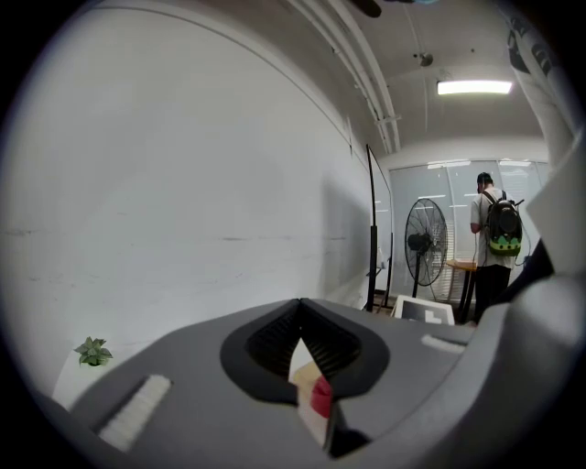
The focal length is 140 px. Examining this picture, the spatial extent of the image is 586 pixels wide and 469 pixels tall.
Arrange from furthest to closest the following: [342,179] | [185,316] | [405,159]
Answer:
1. [405,159]
2. [342,179]
3. [185,316]

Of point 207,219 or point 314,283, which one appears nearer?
point 207,219

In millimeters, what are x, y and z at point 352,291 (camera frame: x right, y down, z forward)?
(609, 611, 1309)

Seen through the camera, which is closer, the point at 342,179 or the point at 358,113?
the point at 342,179

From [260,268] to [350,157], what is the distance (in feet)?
5.123

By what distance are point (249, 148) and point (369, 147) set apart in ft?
2.748

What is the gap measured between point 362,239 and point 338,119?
4.771 ft

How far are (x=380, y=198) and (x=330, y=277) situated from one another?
2.395 feet

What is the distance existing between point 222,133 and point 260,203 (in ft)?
1.039

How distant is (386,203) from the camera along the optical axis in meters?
1.309

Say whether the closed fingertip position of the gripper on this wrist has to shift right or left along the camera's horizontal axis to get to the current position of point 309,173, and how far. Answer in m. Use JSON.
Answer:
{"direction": "right", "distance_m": 0.087}

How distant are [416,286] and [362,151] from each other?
2018 mm

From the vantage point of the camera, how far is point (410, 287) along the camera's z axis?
1.995 m

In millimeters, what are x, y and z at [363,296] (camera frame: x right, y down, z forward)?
(936, 852, 1647)

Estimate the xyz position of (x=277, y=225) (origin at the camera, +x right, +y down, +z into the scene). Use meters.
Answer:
(-0.073, -0.033, 0.607)

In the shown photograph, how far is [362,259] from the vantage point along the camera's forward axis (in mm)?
1529

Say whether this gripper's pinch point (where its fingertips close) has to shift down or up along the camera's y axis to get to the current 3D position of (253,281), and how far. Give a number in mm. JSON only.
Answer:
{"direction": "down", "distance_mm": 134}

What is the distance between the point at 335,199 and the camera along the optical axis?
103.7 cm

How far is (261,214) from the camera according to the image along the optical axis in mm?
546

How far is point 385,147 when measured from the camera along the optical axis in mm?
2143

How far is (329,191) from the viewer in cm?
96.8

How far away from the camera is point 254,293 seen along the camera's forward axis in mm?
502

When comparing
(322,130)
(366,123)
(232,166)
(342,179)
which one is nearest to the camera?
(232,166)

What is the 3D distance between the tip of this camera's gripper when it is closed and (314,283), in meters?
0.741

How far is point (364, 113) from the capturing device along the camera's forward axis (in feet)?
7.760

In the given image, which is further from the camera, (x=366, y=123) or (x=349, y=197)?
(x=366, y=123)

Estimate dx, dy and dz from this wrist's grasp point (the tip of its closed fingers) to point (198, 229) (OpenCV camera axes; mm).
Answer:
(-303, -65, 263)
